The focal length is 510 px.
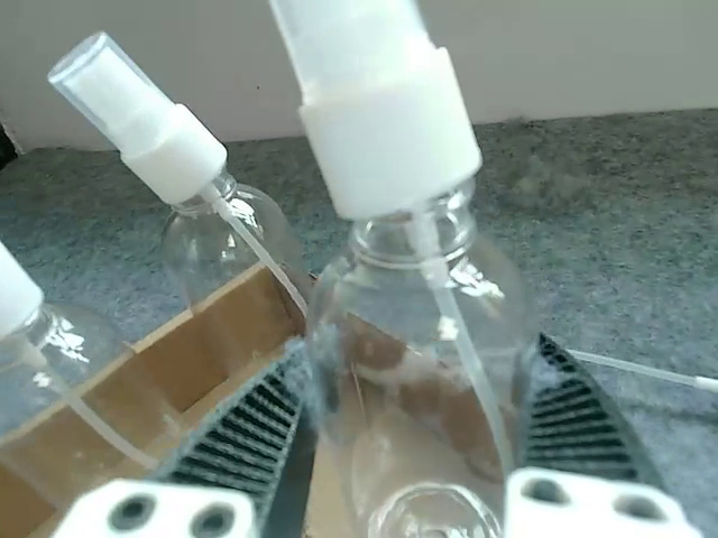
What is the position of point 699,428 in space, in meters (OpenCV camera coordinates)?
(0.115, 0.054, 0.171)

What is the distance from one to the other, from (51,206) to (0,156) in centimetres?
12.9

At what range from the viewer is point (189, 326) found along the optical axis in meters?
0.200

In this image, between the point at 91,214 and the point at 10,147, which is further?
the point at 10,147

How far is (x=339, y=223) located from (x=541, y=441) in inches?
8.64

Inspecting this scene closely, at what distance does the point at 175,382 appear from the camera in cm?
20.6

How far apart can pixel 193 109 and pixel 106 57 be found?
0.951 feet

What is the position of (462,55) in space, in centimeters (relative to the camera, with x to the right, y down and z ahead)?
(6.7, -13.6, 32.3)

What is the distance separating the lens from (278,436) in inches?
3.86

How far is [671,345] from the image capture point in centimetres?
19.6

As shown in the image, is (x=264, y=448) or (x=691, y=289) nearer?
(x=264, y=448)

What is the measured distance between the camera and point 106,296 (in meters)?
0.290

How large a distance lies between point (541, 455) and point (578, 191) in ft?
0.727

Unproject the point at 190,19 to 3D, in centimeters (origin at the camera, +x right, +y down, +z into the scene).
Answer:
(-11.3, -16.8, 34.4)

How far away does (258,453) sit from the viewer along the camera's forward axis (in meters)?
0.093

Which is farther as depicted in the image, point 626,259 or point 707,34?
point 707,34

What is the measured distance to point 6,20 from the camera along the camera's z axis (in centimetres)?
37.2

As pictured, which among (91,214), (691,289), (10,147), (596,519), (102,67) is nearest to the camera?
(596,519)

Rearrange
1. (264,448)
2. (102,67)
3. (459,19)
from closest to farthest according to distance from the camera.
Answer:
(264,448)
(102,67)
(459,19)

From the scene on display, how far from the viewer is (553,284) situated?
23.2 centimetres

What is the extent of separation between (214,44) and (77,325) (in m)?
0.283

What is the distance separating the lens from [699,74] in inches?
11.86

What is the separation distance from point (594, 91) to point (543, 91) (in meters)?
0.030
